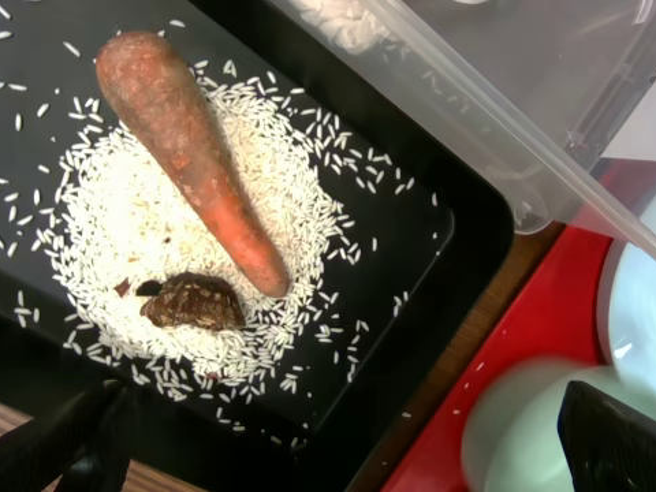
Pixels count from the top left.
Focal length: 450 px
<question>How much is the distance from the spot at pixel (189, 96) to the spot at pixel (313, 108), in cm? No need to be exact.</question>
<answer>approx. 6 centimetres</answer>
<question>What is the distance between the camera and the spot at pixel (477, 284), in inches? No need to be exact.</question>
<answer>approx. 8 inches</answer>
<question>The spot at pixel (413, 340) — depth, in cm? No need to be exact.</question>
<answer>approx. 23 centimetres</answer>
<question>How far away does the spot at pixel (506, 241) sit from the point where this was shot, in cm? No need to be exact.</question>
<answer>approx. 20 centimetres</answer>
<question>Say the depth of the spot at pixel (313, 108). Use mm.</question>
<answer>approx. 215 millimetres</answer>
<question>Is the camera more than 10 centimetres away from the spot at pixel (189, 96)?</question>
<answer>yes</answer>
